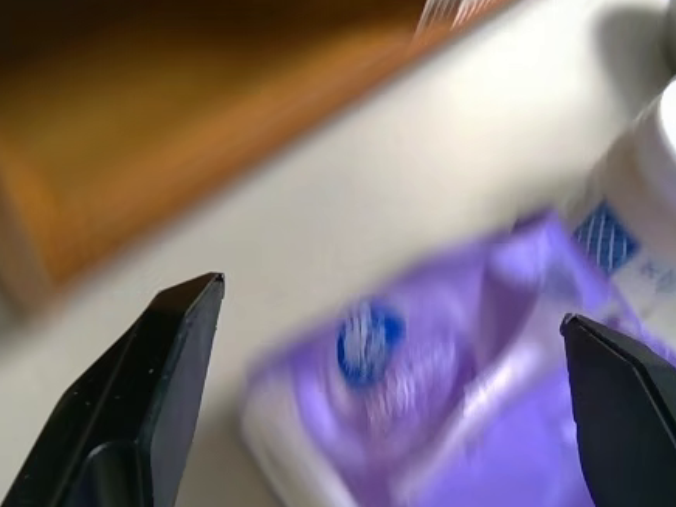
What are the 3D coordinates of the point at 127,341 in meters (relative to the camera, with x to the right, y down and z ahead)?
(-0.028, 0.012, 0.082)

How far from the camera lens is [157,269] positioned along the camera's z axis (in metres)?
0.218

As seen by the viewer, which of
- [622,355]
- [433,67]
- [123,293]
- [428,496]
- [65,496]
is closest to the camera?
[65,496]

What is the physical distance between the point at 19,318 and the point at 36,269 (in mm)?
25

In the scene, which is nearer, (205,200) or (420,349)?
(420,349)

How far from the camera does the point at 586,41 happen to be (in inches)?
13.37

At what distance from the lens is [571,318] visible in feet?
0.358

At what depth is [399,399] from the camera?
159 mm

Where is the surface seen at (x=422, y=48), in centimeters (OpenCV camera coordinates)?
(3.9, -9.5, 28.4)

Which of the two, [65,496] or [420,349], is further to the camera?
[420,349]

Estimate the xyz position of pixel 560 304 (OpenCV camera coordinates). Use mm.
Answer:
(67, 15, 181)

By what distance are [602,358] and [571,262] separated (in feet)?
0.336

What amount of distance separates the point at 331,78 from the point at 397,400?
0.149 metres

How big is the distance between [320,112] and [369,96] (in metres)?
0.033

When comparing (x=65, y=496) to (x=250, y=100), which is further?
(x=250, y=100)

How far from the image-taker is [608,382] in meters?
0.092

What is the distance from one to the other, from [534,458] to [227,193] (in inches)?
5.90

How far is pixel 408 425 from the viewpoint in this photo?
0.510 feet

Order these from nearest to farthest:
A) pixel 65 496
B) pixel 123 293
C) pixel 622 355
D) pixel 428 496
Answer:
pixel 65 496 → pixel 622 355 → pixel 428 496 → pixel 123 293

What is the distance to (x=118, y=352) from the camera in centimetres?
8.1

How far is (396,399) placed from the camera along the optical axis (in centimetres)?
15.9

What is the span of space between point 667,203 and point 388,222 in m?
0.103

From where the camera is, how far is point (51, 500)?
0.204ft
